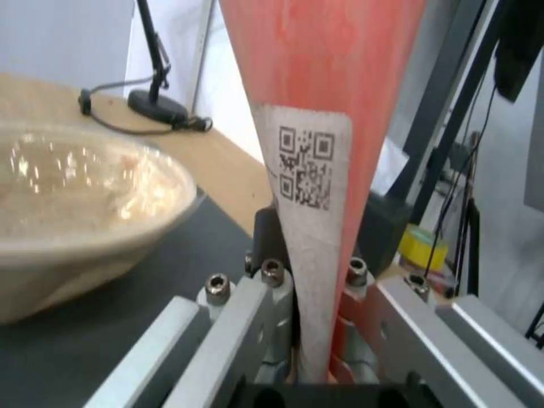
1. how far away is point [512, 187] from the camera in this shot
Approx. 200.9 centimeters
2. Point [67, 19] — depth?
Approx. 88.9 centimeters
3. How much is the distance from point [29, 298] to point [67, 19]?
Approx. 101.7 centimeters
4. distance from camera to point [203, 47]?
Approx. 84.1 centimeters
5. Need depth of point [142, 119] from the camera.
Approx. 63.8 centimeters
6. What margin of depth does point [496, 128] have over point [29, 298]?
Approx. 186.8 centimeters
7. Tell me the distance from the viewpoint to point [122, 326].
Approx. 22.2 centimeters
